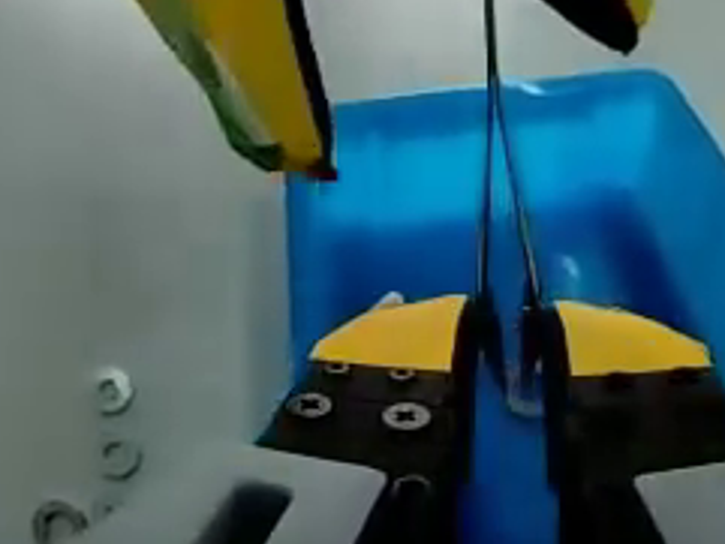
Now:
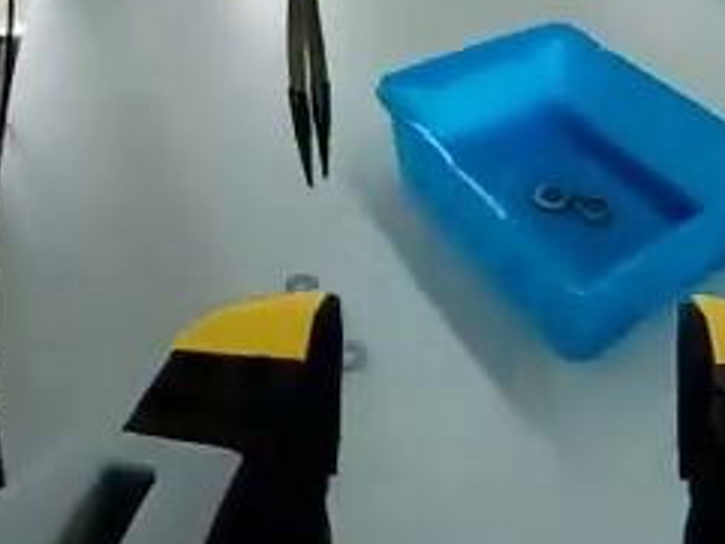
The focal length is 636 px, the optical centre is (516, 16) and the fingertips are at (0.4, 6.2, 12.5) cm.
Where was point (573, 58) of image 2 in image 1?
[663, 133]
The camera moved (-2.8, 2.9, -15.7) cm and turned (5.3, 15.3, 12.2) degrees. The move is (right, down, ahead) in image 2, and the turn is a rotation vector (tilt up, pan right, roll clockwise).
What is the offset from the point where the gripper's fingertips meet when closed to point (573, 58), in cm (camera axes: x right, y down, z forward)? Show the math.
Same point in image 1: (663, 133)
Lens distortion: small
Corrected for the turn = (663, 133) rotated by (-5.3, -15.3, -12.2) degrees = (520, 175)
Parallax in y = 175 − 58 = 117 px
Pixels from centre = 175 − 16 = 159 px
Depth = (focal length × move down − pixels from centre × move ahead) ÷ parallax = (636 × 2.9 − 159 × (-15.7)) ÷ 117 = (1844.4 − (-2496.3)) ÷ 117 = 4340.7 ÷ 117 = 37.1 cm
Right of the camera = (x − centre x) × depth ÷ focal length = (573 − 516) × 37.1 ÷ 636 = 3.3 cm
Down from the camera = (y − centre y) × depth ÷ focal length = (58 − 16) × 37.1 ÷ 636 = 2.5 cm
Offset = (right, down, depth) − fingertips = (3.3, 2.5, 37.1) − (0.4, 6.2, 12.5) = (2.9, -3.7, 24.6) cm
If I closed now, would that point be between the fingertips? no
